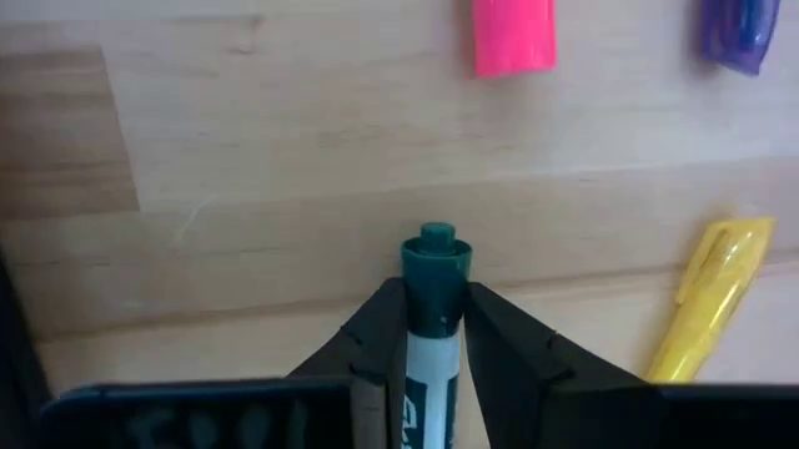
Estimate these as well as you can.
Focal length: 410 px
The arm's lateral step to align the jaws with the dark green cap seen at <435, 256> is 0.003 m to the left.
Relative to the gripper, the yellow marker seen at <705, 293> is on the right.
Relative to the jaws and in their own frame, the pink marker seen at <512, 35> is 0.012 m to the right, 0.064 m up and 0.006 m back.
